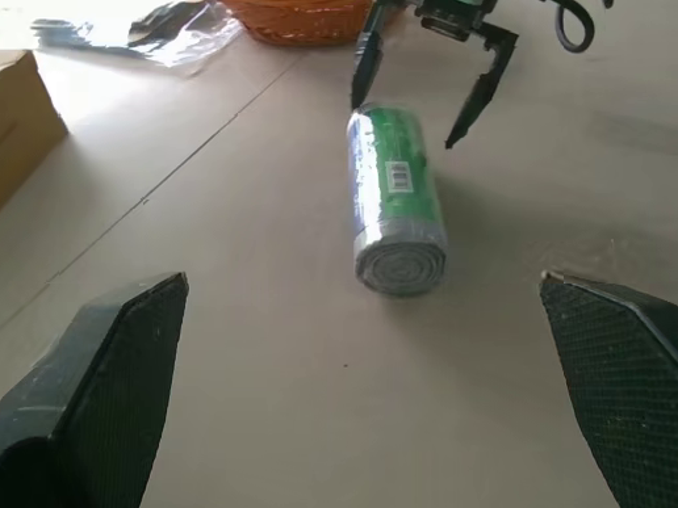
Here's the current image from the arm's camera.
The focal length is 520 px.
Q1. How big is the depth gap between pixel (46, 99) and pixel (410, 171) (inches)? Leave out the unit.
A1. 5.1

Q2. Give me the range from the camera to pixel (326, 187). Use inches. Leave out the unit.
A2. 15.3

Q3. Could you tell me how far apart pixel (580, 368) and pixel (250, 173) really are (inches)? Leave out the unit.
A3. 13.5

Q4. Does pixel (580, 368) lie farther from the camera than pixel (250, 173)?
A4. No

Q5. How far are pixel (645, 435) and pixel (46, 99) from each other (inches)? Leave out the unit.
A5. 19.7

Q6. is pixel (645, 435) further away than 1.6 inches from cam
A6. Yes

